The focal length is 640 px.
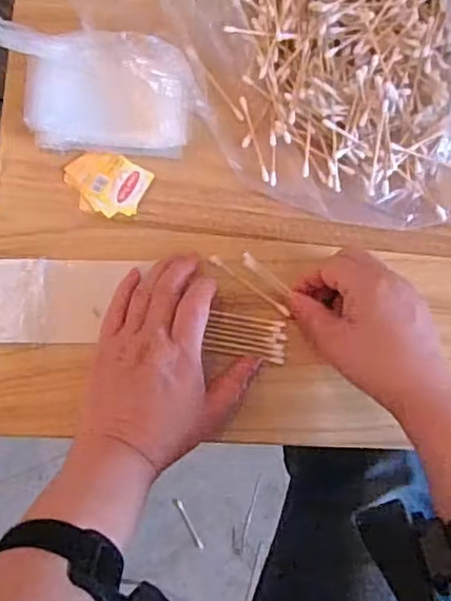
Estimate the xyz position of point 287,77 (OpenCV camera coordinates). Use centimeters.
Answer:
(4.8, -17.5, 49.8)

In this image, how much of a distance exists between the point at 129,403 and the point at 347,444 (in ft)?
0.527

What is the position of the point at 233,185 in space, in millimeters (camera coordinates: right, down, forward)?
(6, -90, 493)

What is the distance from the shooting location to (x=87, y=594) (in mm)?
321

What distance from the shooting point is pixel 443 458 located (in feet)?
1.268

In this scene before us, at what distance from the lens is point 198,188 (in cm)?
49.0

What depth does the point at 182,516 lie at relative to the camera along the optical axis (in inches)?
36.67

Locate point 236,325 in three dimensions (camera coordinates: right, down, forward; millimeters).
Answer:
(8, 18, 478)

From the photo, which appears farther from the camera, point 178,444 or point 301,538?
point 301,538

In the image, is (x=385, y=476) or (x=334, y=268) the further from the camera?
(x=385, y=476)

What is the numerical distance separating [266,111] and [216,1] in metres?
0.092

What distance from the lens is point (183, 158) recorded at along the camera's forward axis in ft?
1.598

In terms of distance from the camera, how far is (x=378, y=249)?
49.9 centimetres

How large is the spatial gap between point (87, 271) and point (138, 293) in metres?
0.044

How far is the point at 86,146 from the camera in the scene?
0.467 meters

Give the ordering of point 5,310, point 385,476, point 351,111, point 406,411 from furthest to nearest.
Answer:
point 385,476 → point 351,111 → point 5,310 → point 406,411

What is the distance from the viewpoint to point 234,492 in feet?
3.079

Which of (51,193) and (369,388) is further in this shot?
(51,193)

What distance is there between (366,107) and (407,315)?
176mm

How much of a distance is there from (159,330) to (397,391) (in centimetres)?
15.5

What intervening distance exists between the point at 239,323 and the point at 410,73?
23.6 centimetres

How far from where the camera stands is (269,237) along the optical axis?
1.616 ft

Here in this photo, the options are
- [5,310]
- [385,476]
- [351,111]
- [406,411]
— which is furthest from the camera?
[385,476]
